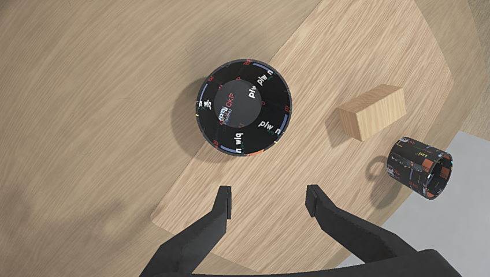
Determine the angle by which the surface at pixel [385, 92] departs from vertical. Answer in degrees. 0
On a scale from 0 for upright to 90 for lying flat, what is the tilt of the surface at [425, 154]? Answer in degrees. 0
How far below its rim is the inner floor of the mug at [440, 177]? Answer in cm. 9
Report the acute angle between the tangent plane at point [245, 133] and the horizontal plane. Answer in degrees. 61
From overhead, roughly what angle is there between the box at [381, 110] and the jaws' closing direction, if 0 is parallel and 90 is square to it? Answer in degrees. 24
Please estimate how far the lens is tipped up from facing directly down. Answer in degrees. 21
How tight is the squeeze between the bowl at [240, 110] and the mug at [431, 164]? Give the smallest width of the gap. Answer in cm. 19
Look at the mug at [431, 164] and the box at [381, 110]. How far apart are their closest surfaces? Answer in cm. 6
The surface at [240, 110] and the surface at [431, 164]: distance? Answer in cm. 29
